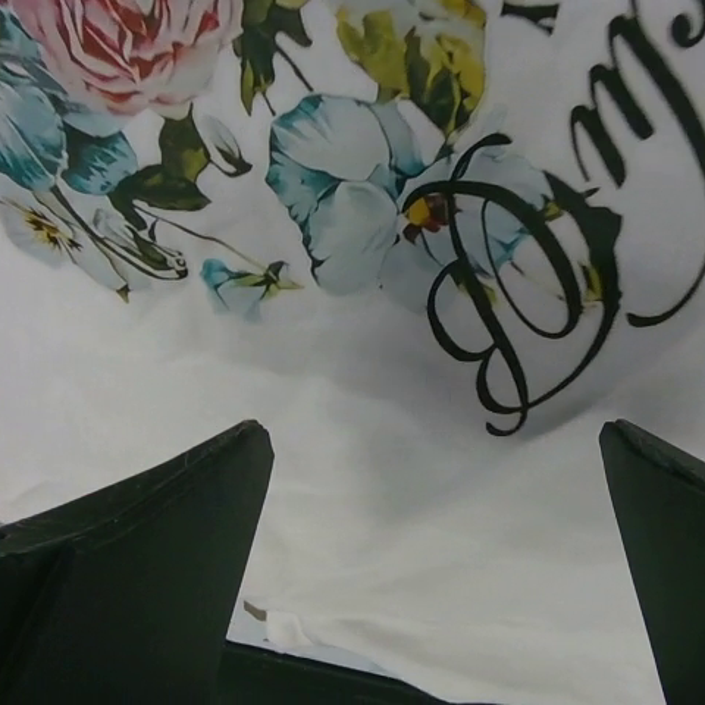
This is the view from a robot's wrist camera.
If I wanted my jaws lined up with the cloth at (481, 231), how far would I slide sideways? Measure in cm.
right 1.1 cm
tcp to the cloth at (481, 231) along the approach axis, how far
Measure in cm.
2.9 cm
